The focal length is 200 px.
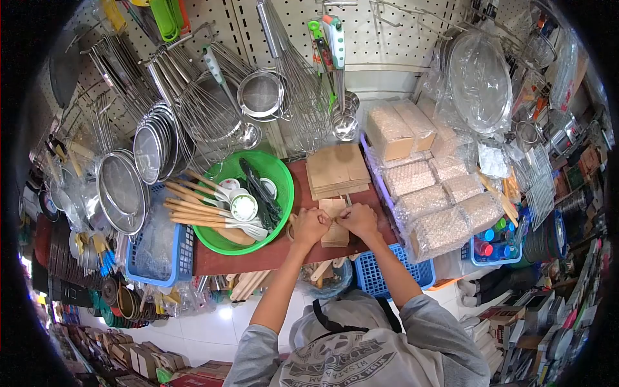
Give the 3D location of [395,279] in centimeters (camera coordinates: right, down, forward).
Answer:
(18.2, 19.8, 40.7)

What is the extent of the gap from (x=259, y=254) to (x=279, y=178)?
26.2cm

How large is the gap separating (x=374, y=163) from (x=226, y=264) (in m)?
0.590

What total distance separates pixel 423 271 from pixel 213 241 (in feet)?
3.460

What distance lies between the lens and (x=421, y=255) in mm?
379

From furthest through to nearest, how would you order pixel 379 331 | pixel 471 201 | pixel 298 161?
1. pixel 298 161
2. pixel 471 201
3. pixel 379 331

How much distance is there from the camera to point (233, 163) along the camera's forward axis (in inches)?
24.94

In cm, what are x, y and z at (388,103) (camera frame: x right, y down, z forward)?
(21.2, -27.5, 52.4)

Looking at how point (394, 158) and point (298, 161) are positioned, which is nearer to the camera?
point (394, 158)

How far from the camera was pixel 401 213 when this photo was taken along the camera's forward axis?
1.534 feet

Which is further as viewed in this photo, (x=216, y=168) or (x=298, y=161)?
(x=298, y=161)

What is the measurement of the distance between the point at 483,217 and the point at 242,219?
70.5cm

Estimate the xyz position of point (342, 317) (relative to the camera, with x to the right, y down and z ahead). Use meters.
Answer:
(0.060, 0.298, 0.413)

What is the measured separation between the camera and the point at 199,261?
0.603 m

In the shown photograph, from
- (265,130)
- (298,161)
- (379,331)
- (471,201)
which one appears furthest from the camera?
(298,161)

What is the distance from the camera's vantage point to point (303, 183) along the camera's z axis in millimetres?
736

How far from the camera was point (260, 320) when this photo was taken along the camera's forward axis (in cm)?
33.8

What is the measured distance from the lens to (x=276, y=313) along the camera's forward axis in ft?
1.146

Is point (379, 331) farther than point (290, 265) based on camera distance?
No

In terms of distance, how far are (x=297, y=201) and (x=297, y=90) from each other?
1.308 feet

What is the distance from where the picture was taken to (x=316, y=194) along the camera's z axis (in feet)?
2.278

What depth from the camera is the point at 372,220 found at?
48.5 cm

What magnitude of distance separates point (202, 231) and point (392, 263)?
1.774ft
